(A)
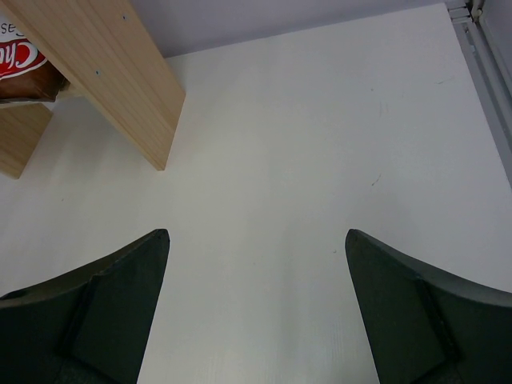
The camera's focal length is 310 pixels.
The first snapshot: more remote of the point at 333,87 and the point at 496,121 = point at 333,87
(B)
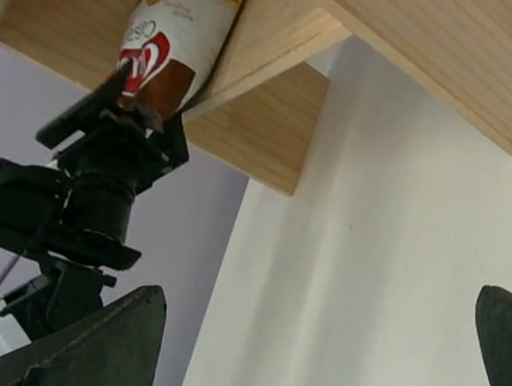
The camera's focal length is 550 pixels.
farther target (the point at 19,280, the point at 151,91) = point at 19,280
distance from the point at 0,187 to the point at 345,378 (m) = 0.361
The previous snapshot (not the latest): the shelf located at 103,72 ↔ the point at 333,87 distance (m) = 0.395
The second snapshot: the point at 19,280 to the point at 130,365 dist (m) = 0.737
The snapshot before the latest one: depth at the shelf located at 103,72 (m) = 0.459
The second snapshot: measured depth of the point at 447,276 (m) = 0.493
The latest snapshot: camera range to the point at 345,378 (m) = 0.552
